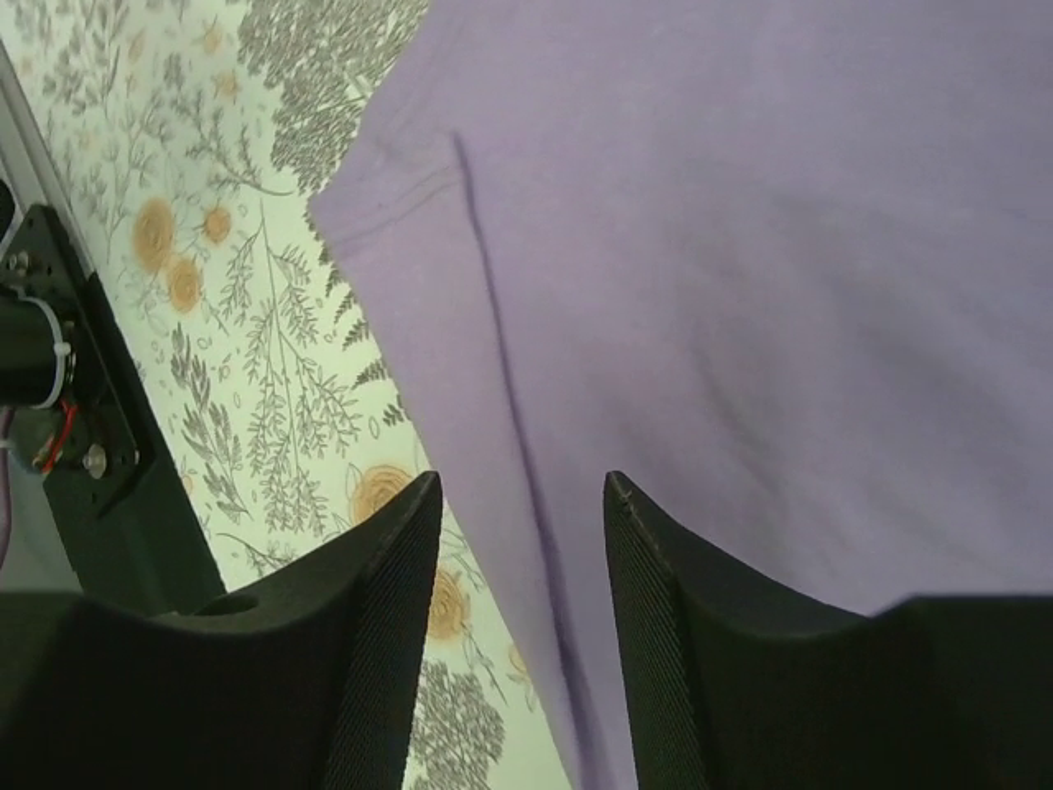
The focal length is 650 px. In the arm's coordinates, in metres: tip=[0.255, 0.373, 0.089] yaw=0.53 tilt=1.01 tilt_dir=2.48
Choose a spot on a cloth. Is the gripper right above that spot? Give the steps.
Cloth: at (718, 250)
Where the gripper would land: (632, 467)
Error right in the picture ≈ 0.029 m
Error up in the picture ≈ 0.067 m
Picture right, in the arm's axes = (cos(yaw), sin(yaw)) = (cos(0.53), sin(0.53)) = (0.863, 0.506)
Picture up, in the arm's axes = (-sin(yaw), cos(yaw)) = (-0.506, 0.863)
Move = error right × picture right + error up × picture up = 0.029 × (0.863, 0.506) + 0.067 × (-0.506, 0.863) = (-0.009, 0.072) m
Target = tip + move = (0.255, 0.373) + (-0.009, 0.072) = (0.246, 0.445) m
Distance to move = √((-0.009)² + 0.072²) = 0.073 m
Lined up (within 0.02 m)? 0.073 ≥ 0.02, so no
